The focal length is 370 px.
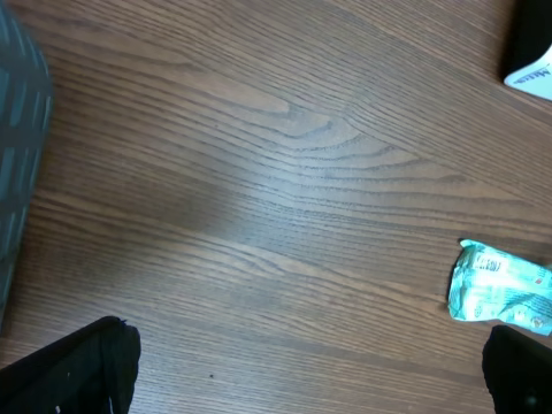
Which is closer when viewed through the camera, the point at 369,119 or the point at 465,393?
the point at 369,119

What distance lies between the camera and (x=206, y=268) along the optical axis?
31.0 cm

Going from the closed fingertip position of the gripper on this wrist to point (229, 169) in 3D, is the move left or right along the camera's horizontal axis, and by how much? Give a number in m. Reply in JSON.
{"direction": "left", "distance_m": 0.044}

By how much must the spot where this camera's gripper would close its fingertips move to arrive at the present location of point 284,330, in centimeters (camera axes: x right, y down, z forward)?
(0.1, 7.5, 23.5)

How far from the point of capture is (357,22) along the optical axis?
310 mm

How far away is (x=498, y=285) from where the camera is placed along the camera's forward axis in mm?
345

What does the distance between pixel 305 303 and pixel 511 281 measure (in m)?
0.205

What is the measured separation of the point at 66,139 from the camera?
27.9 centimetres

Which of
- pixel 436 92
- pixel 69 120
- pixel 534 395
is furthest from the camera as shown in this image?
pixel 436 92

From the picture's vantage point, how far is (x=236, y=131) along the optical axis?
30.2 cm

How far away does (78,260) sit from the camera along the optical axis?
0.291 m

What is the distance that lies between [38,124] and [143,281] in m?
0.131

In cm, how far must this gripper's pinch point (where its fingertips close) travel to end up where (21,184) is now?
21.6

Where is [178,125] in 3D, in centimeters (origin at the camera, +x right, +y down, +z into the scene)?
(-7.4, -6.2, 29.3)

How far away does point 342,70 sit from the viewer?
0.313 metres

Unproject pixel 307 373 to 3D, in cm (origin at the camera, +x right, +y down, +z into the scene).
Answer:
(2.9, 15.3, 34.0)

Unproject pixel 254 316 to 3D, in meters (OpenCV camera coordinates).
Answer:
(-0.018, 0.094, 0.323)

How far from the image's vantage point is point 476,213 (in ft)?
1.168

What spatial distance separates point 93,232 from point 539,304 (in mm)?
412

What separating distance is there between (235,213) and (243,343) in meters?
0.113

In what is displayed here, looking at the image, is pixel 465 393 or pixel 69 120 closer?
pixel 69 120

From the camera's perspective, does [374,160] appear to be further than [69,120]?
Yes

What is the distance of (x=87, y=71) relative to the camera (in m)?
0.277

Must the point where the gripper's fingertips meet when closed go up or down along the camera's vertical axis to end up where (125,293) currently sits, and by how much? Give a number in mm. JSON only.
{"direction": "down", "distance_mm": 34}

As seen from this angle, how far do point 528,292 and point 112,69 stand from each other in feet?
1.376

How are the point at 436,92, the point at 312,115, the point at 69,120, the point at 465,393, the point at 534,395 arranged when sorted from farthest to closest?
the point at 465,393
the point at 436,92
the point at 312,115
the point at 69,120
the point at 534,395

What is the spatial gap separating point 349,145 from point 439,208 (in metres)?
0.112
